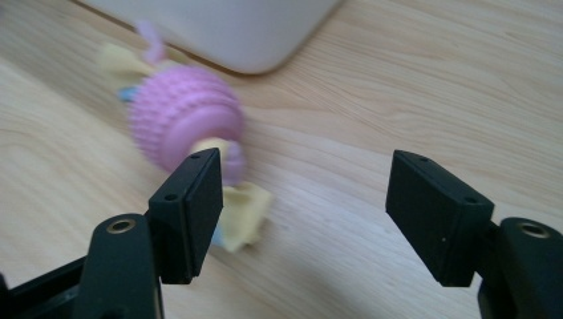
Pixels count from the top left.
1. In the actual world, the ball toy @ (185, 122) is how far from the tub @ (226, 25)?
1) 138 millimetres
2) 79 millimetres
2)
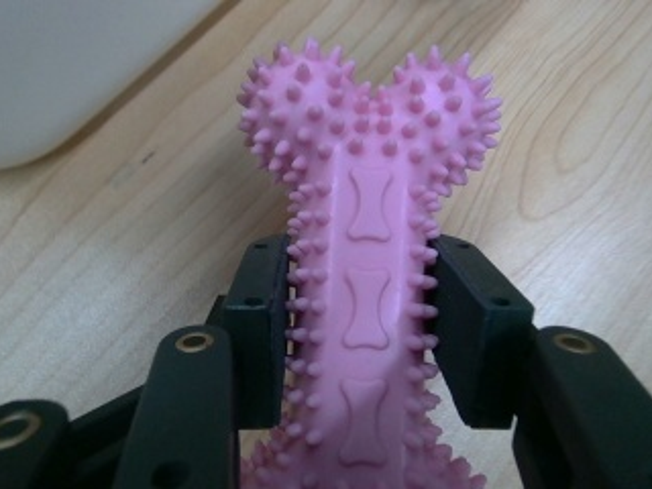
2. In the actual world, the pink spiky bone toy @ (369, 204) is how far from the spot at pixel (606, 239)?
1) 186 millimetres
2) 100 millimetres
2)
